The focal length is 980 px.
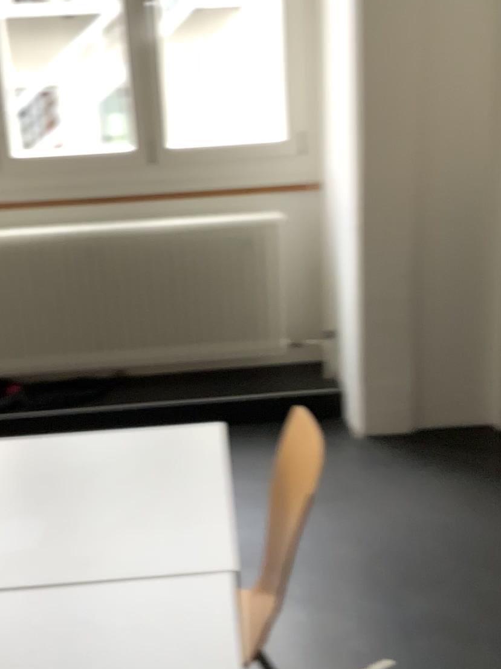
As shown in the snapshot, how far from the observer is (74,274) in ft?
12.9

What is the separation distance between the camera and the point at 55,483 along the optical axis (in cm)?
191

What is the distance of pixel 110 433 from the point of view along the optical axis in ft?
7.01

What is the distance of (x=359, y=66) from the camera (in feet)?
11.0

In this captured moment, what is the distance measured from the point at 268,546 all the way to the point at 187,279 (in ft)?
6.94

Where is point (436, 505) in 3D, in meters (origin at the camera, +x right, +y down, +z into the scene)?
(0.62, 0.57, 3.27)

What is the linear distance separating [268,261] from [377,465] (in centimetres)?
98

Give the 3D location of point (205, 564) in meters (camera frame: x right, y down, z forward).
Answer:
(-0.07, 0.38, 1.62)

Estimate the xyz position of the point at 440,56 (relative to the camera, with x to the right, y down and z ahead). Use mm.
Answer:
(667, -972, 3419)

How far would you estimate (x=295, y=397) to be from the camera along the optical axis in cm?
393

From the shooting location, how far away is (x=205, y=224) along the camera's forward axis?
3.95 m

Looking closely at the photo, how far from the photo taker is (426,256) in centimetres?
365

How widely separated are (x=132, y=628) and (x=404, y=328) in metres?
2.43

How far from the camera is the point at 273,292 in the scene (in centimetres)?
407

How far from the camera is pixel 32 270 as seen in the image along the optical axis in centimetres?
391
